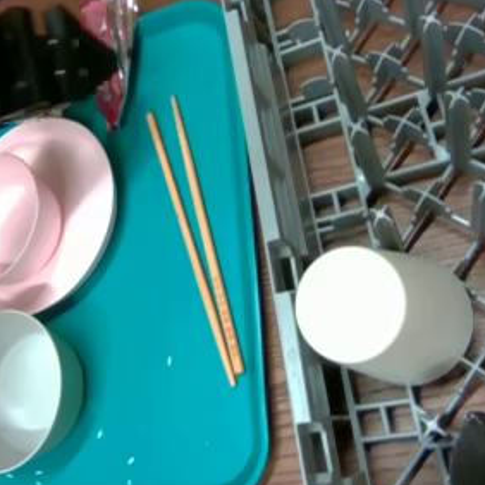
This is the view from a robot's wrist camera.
true width of the small white cup at column 382, row 301: 6.0 cm
range to the pale pink bowl at column 0, row 219: 50.3 cm
the small white cup at column 382, row 301 depth value: 25.6 cm
Euclidean the small white cup at column 382, row 301–the pink plate at column 54, row 143: 34.4 cm
viewer distance to the pink plate at column 54, row 143: 50.4 cm
